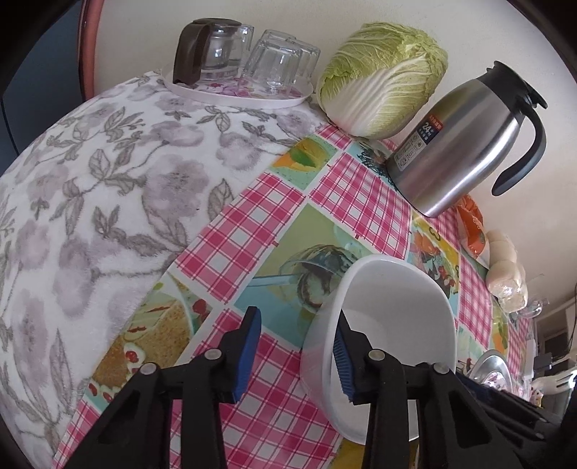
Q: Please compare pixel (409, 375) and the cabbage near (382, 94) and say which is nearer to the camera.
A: pixel (409, 375)
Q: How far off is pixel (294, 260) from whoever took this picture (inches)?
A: approximately 6.9 in
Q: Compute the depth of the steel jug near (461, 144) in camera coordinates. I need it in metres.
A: approximately 0.191 m
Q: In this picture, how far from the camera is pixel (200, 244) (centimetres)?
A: approximately 15.2 cm
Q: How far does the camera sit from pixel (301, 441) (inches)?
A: approximately 4.5 in
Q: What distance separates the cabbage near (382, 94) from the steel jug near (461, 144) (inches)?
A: approximately 4.7 in
